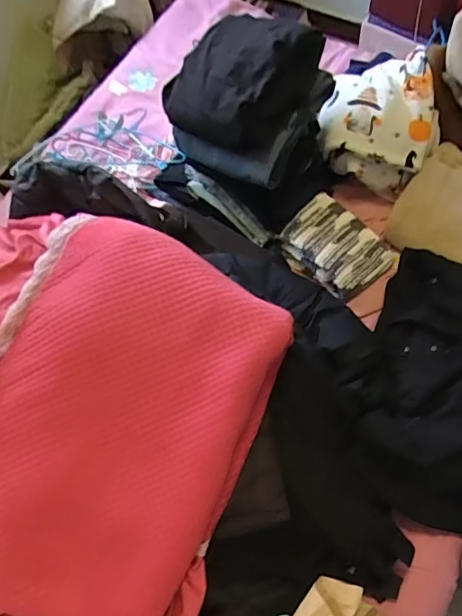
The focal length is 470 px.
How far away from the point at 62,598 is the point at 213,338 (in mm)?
472

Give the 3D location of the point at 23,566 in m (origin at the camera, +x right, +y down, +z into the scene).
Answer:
(-0.312, 0.392, 0.694)

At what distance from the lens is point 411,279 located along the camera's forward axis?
113.8cm

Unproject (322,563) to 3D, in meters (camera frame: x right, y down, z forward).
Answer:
(0.163, 0.468, 0.768)

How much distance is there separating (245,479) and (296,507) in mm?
114

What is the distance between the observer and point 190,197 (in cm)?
133.3

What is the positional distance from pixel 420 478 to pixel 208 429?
1.418ft

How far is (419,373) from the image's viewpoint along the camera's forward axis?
94.7 centimetres

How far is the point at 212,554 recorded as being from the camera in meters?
0.763

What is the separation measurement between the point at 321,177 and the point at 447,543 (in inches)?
38.30

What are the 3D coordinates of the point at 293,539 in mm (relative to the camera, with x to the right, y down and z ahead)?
(111, 426, 789)

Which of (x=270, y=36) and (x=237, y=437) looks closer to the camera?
(x=237, y=437)

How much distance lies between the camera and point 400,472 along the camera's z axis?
2.767 feet

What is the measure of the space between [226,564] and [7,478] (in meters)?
0.377

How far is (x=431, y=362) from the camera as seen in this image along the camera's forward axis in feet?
3.134

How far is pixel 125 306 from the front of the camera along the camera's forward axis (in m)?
0.846

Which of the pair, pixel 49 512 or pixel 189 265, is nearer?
pixel 49 512

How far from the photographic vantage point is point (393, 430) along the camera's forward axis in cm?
89.5

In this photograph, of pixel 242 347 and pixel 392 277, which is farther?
pixel 392 277

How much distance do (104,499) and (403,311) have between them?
0.744 meters

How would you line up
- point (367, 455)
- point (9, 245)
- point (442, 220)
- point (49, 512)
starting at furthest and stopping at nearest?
point (442, 220) > point (9, 245) > point (367, 455) > point (49, 512)

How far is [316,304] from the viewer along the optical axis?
1034 mm

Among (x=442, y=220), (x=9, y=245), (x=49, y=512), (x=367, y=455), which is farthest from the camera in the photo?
(x=442, y=220)
